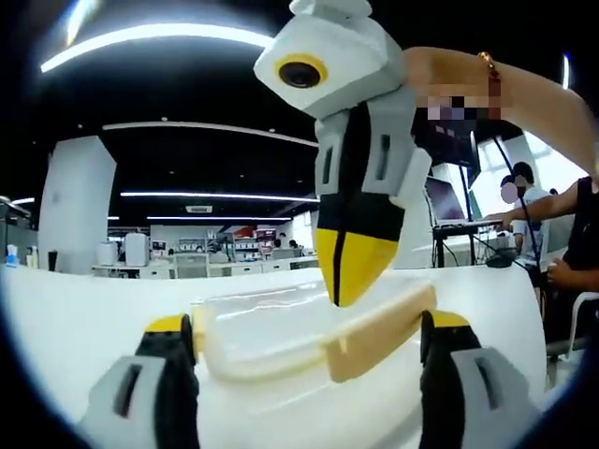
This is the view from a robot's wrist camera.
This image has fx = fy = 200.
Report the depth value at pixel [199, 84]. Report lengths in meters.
1.67
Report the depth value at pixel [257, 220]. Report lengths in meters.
5.69
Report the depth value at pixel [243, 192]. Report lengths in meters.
5.08
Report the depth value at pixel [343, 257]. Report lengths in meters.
0.10
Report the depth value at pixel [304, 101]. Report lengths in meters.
0.10
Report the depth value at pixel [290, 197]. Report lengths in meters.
5.39
